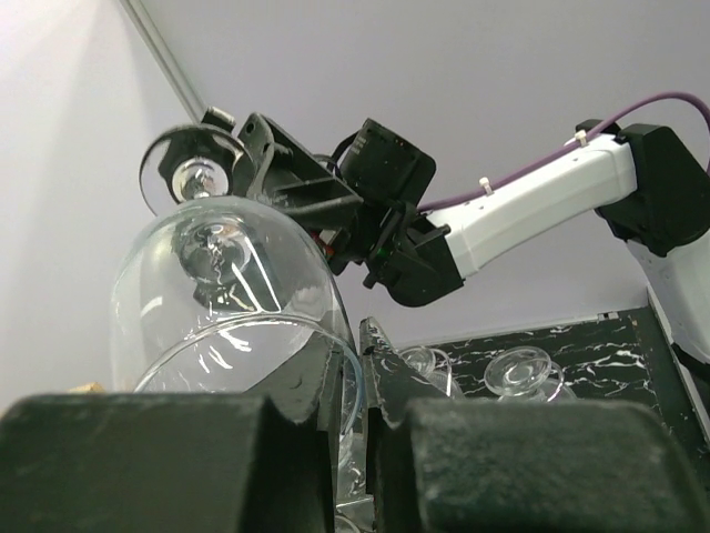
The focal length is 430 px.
The image puts the point at (581, 280) at a depth of 87.4 centimeters.
Relative to the camera, the point at (590, 321) sits at a depth of 83.2 centimeters.
When the point at (454, 281) and the point at (173, 123) are compared by camera distance, the farther is the point at (173, 123).
Seen from the camera, the point at (643, 154) lies at a depth of 36.6 centimeters.
From the viewpoint of this photo, the point at (458, 86) is 74.0 centimeters away.
Measured point to point, the point at (458, 86) and the point at (173, 123) are 55.8 centimeters apart.
